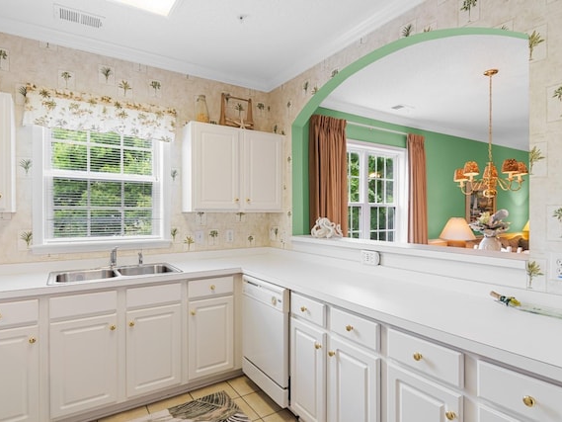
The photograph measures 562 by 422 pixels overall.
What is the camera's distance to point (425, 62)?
304 centimetres

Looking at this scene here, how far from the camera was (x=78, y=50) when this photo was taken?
261 cm

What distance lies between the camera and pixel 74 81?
2.60m

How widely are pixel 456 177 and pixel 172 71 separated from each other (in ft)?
11.3

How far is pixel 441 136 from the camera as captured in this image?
5.37 m

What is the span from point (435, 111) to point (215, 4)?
11.0 ft

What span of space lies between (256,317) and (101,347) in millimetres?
1010

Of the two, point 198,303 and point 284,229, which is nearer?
point 198,303

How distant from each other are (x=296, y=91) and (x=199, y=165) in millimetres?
1135

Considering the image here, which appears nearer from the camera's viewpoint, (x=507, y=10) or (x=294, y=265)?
(x=507, y=10)

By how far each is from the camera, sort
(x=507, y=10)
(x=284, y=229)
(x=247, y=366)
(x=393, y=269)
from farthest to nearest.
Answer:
(x=284, y=229) → (x=247, y=366) → (x=393, y=269) → (x=507, y=10)

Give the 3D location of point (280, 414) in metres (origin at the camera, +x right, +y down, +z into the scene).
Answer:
(-0.01, 1.34, 2.25)

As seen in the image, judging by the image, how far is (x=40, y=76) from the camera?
2.48 meters

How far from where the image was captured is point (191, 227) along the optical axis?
3.09 m

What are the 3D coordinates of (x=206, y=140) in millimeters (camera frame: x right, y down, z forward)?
(-626, -592, 2878)

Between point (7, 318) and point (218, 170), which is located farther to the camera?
point (218, 170)

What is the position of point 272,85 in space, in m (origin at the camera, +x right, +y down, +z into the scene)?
(-0.09, -1.26, 3.42)

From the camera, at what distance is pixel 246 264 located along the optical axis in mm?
2803

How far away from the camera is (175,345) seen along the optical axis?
2413 millimetres

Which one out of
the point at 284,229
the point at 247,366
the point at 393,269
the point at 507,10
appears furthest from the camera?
the point at 284,229

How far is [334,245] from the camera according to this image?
263cm

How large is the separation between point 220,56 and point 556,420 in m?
2.99

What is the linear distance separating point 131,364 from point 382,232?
3607 mm
